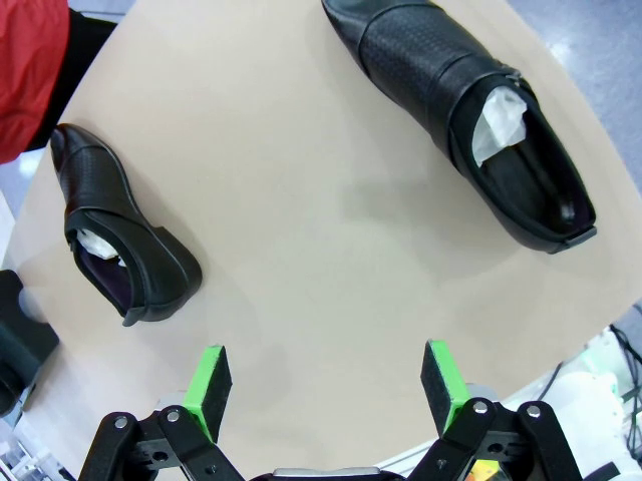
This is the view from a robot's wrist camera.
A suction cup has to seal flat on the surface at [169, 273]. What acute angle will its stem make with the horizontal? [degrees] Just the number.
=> 3
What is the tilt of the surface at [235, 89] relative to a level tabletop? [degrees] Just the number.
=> 0
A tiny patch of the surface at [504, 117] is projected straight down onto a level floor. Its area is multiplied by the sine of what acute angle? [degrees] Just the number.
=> 48
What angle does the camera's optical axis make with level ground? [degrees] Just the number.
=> 71
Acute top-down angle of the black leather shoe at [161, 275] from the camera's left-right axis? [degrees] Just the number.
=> 47
